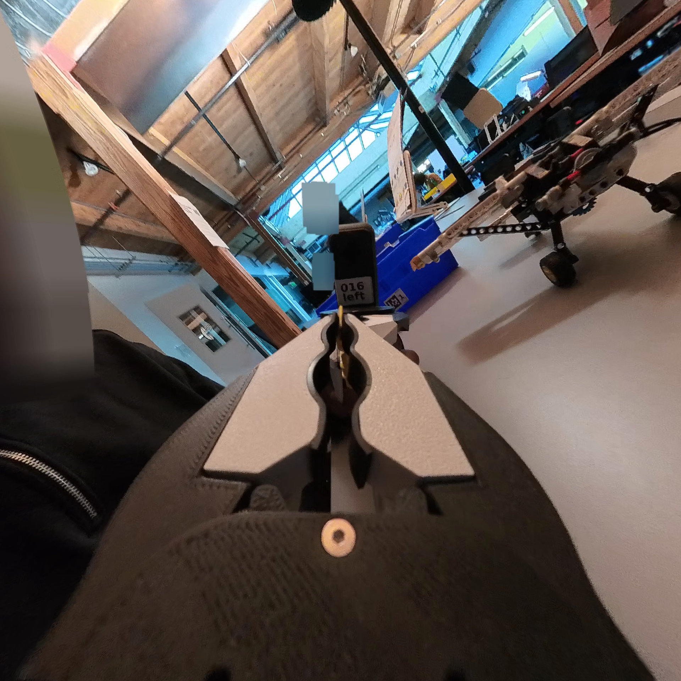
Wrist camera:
1. Give me the depth of the point at (98,493).
I'd estimate 9.1 inches.
2. Estimate, in the real 3D scene, the distance from the point at (490,0) to the point at (342,506).
Approximately 316.6 inches.
3. how far apart the point at (98,493) and the point at (501,25)
That's roughly 312.3 inches.
4. What's the distance to the point at (342,506) from the camera position?
Its depth is about 9.1 inches.
